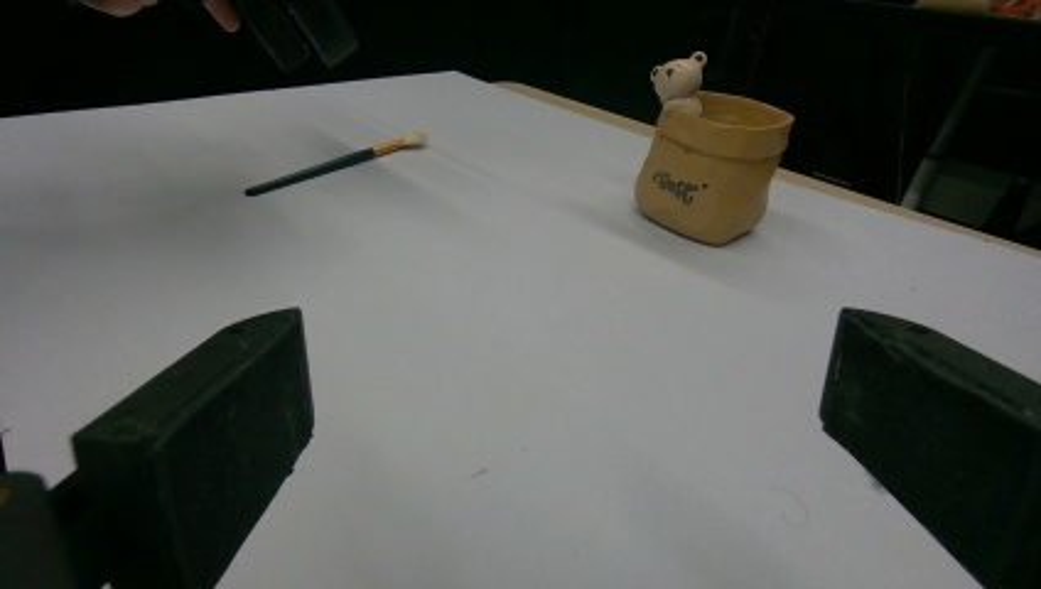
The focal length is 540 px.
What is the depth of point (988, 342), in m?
0.268
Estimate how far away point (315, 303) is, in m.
0.264
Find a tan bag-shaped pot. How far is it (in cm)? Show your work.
Location: (718, 148)
Edges: (651, 145), (767, 184)
Size in the image = √((767 − 651)² + (184 − 145)²) = 122 px
Real size ≈ 7.4 cm
Depth = focal length × real size / size in the image = 540 × 7.4 / 122 = 32.8 cm
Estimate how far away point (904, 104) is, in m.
1.540
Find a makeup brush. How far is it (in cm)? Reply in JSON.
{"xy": [413, 141], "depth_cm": 45.3}
